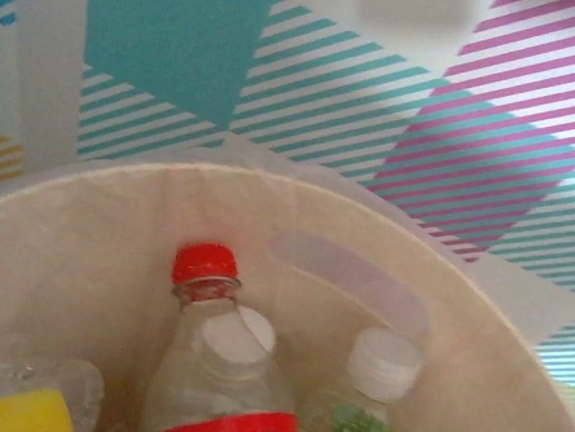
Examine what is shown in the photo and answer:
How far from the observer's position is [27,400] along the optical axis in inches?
3.37

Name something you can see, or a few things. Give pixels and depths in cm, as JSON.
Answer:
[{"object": "red-label bottle", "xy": [224, 428], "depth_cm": 18.2}]

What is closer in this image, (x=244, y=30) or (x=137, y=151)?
(x=244, y=30)

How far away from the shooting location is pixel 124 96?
297 millimetres

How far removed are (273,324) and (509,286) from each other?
162 mm

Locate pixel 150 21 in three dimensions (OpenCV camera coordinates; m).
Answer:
(-0.068, -0.098, 0.260)

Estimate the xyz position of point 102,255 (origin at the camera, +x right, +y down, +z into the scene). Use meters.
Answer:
(-0.075, 0.016, 0.212)

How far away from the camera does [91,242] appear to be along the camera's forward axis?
202 mm

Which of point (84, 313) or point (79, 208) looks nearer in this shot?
point (79, 208)

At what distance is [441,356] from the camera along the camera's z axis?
23.2cm

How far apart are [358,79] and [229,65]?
0.068 metres

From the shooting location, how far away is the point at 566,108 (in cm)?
23.5

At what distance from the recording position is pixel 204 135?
0.302 metres

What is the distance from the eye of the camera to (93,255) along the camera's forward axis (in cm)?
20.8

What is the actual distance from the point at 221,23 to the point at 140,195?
0.103 metres

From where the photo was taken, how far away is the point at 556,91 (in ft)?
0.756

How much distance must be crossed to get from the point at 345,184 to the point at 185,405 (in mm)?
155

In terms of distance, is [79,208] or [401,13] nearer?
[79,208]
